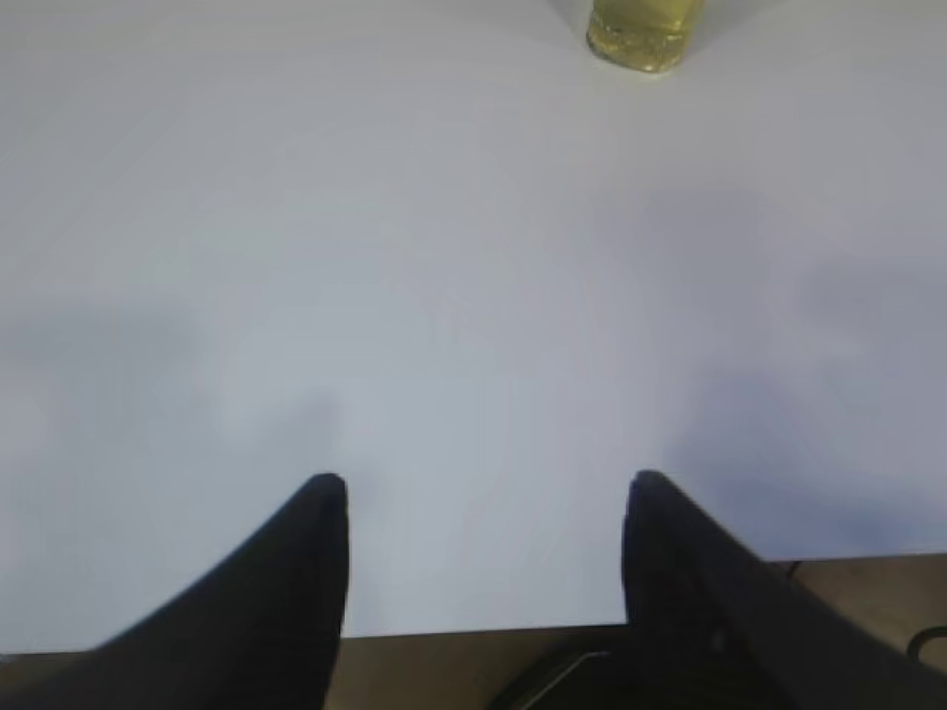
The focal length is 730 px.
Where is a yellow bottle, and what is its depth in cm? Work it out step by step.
Pixel: (642, 36)
Endpoints: (588, 36), (688, 36)
Apparent size = 688 − 588 = 100 px
Real size ≈ 5.6 cm
Distance = focal length × real size / apparent size = 730 × 5.6 / 100 = 40.9 cm
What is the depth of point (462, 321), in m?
0.375
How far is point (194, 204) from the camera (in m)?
0.393
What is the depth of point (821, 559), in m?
0.348
